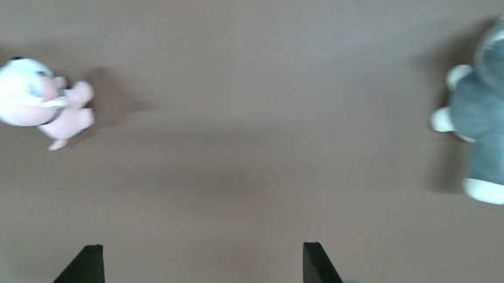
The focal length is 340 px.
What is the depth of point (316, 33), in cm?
58.3
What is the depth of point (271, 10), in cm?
59.1
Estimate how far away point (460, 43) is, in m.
0.542
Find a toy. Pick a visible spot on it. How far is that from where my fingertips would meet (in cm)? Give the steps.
Where the fingertips would meet: pixel (203, 249), depth ≈ 16.4 cm
Toy: pixel (24, 96), depth ≈ 52.6 cm
Ahead = object depth - fingertip depth = 52.6 - 16.4 = 36.2 cm
Right of the fingertips ≈ -30.4 cm
Down from the fingertips ≈ -10.6 cm
Distance = sqrt(ahead^2 + right^2 + down^2) = sqrt(36.2^2 + (-30.4)^2 + (-10.6)^2) = 48.4 cm
